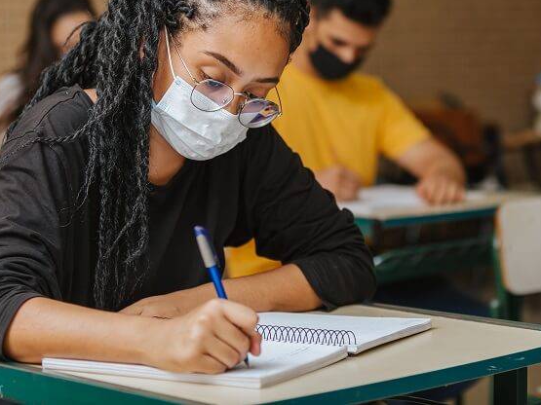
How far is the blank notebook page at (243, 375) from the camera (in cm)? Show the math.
Edge pixels: (46, 369), (346, 346)
Real size ≈ 34.1 cm
Size in pixels = √((346 − 46)² + (369 − 346)²) = 301 px
Focal length ≈ 1060 px
Distance from the camera = focal length × real size / size in pixels = 1060 × 34.1 / 301 = 120.1 cm
